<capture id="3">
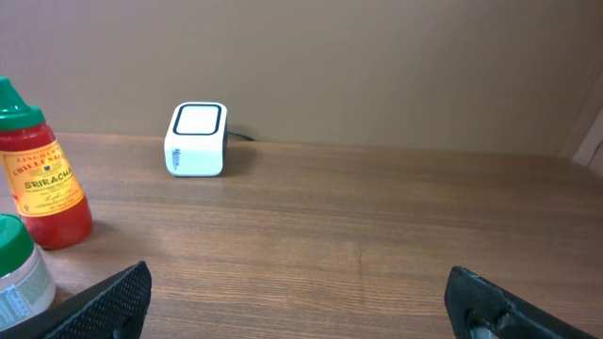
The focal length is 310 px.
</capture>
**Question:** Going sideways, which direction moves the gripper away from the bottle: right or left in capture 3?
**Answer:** Right.

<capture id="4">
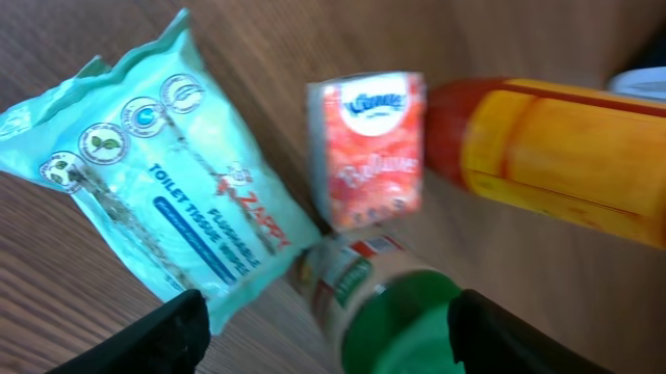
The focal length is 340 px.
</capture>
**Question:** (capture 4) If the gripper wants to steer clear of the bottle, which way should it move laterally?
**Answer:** Left.

